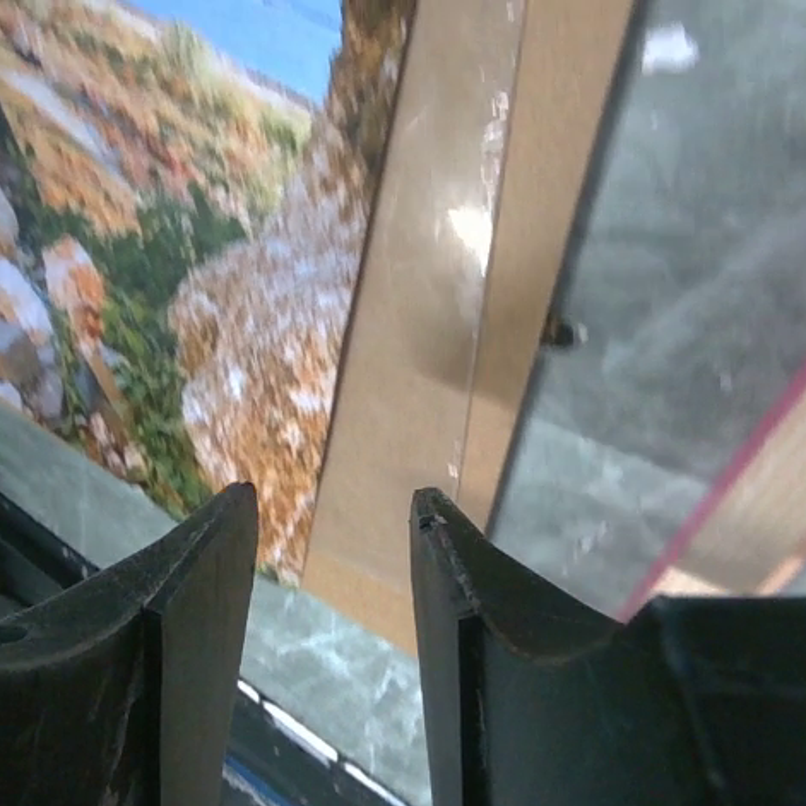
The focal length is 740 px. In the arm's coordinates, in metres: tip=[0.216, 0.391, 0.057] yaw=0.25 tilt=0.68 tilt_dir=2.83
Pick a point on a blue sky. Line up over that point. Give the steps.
Blue sky: at (276, 35)
Spot straight below the gripper: (435, 415)
Gap right in the picture ~ -0.040 m
Gap up in the picture ~ 0.080 m
Picture right, in the arm's axes = (cos(yaw), sin(yaw)) = (cos(0.25), sin(0.25)) = (0.969, 0.247)
Picture up, in the arm's axes = (-sin(yaw), cos(yaw)) = (-0.247, 0.969)
Move = gap right * picture right + gap up * picture up = -0.040 * (0.969, 0.247) + 0.080 * (-0.247, 0.969) = (-0.059, 0.068) m
Target = tip + move = (0.216, 0.391) + (-0.059, 0.068) = (0.157, 0.459) m
Distance to move = sqrt((-0.059)**2 + 0.068**2) = 0.090 m
Lined up to begin with (within 0.02 m)? 0.090 >= 0.02, so no
